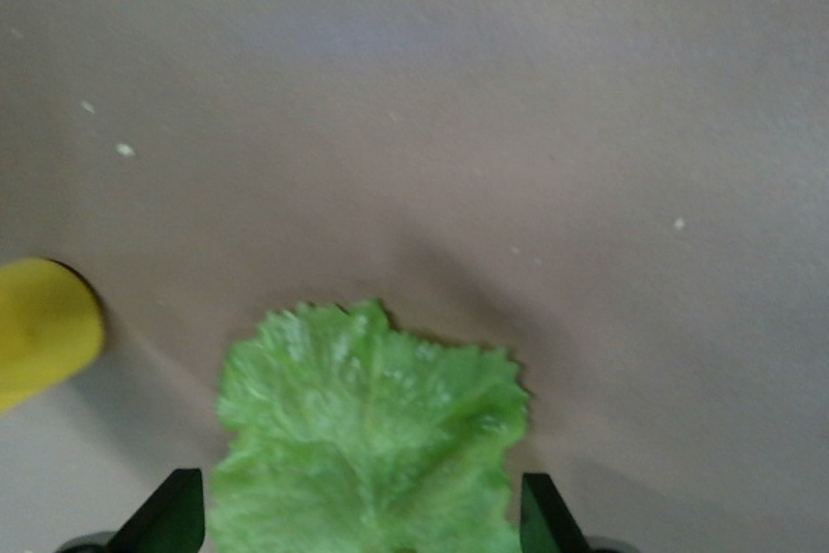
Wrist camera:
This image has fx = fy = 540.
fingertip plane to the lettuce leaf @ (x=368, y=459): 1.2 cm
